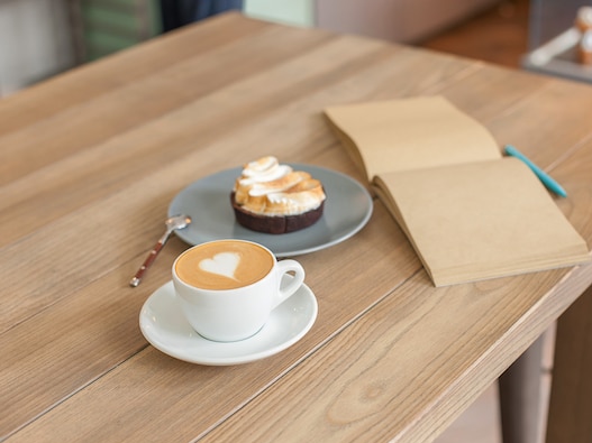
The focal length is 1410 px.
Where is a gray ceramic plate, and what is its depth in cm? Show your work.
Pixel: (288, 245)
Endpoints: (169, 213), (371, 211)
Apparent span = sqrt((371 - 169)**2 + (213 - 211)**2) = 202 px
Real span ~ 21.0 cm
Depth = focal length * real span / apparent span = 1410 * 21.0 / 202 = 146.6 cm
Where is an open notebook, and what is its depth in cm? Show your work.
Pixel: (455, 191)
Endpoints: (340, 105), (558, 267)
Apparent span = sqrt((558 - 340)**2 + (267 - 105)**2) = 272 px
Real span ~ 28.5 cm
Depth = focal length * real span / apparent span = 1410 * 28.5 / 272 = 147.7 cm
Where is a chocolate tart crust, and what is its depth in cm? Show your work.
Pixel: (276, 220)
Endpoints: (237, 220), (317, 220)
Apparent span = 317 - 237 = 80 px
Real span ~ 8.1 cm
Depth = focal length * real span / apparent span = 1410 * 8.1 / 80 = 142.8 cm
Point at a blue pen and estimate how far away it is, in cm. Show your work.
Pixel: (537, 171)
Endpoints: (506, 145), (565, 195)
Apparent span = sqrt((565 - 506)**2 + (195 - 145)**2) = 77 px
Real span ~ 8.4 cm
Depth = focal length * real span / apparent span = 1410 * 8.4 / 77 = 153.8 cm
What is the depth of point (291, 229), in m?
1.42
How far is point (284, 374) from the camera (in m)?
1.24
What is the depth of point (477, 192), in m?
1.48
